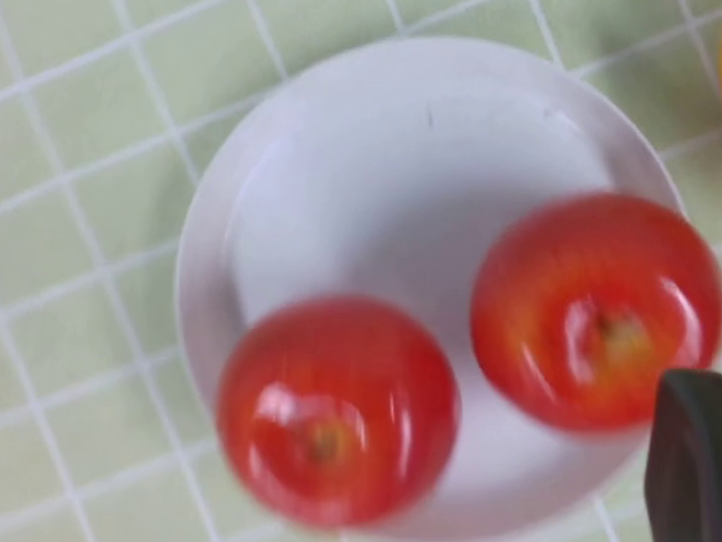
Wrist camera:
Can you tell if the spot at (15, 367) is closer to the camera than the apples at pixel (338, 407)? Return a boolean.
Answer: False
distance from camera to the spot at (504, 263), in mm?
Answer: About 271 mm.
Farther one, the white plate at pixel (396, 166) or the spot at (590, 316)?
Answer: The white plate at pixel (396, 166).
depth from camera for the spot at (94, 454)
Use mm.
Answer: About 368 mm.
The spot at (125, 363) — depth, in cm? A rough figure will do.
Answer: About 36 cm.
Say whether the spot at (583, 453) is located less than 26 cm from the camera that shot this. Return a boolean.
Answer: False
